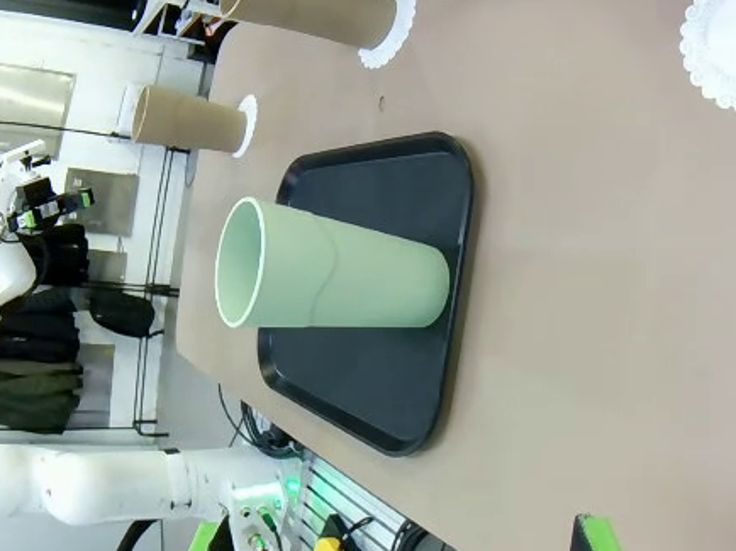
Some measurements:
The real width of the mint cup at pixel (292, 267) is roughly 73mm.
